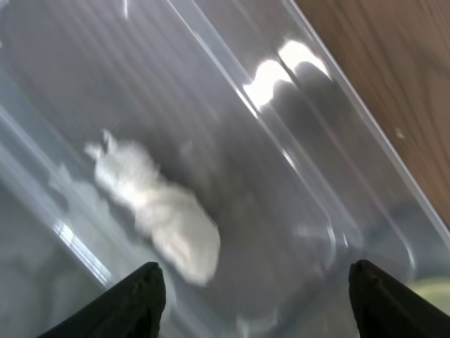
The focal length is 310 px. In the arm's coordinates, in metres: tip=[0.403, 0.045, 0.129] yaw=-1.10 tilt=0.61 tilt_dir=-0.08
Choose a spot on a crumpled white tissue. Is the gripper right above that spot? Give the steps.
Crumpled white tissue: pixel (163, 211)
Where the gripper would land: (199, 232)
Offset right in the image: about -0.021 m
Offset up in the image: about 0.013 m
Image right, in the arm's axes = (cos(yaw), sin(yaw)) = (cos(-1.10), sin(-1.10)) = (0.454, -0.891)
Image up, in the arm's axes = (-sin(yaw), cos(yaw)) = (0.891, 0.454)
Move = offset right * image right + offset up * image up = -0.021 * (0.454, -0.891) + 0.013 * (0.891, 0.454) = (0.002, 0.025) m
New position = tip + move = (0.403, 0.045) + (0.002, 0.025) = (0.405, 0.070) m
Length of the move = sqrt(0.002^2 + 0.025^2) = 0.025 m
Lined up (within 0.02 m)? 0.025 >= 0.02, so no
